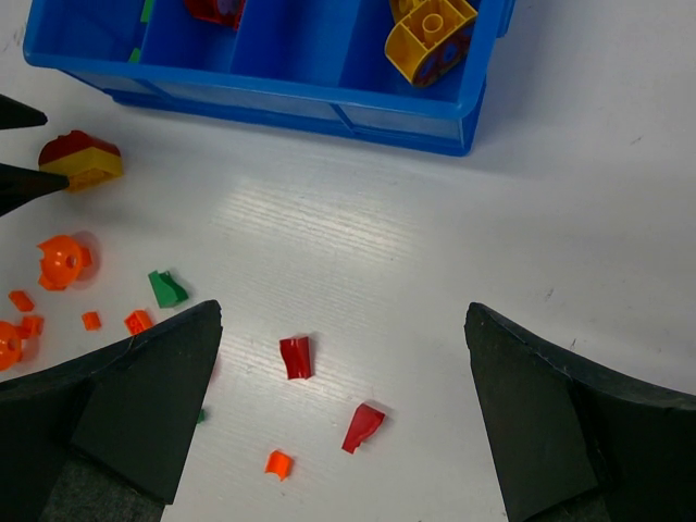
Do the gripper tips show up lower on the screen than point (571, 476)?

No

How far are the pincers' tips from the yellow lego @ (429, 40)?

Around 217 mm

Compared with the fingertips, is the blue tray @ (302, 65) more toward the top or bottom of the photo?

Top

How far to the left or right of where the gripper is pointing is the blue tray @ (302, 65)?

41 mm left

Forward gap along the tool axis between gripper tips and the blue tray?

Around 262 mm

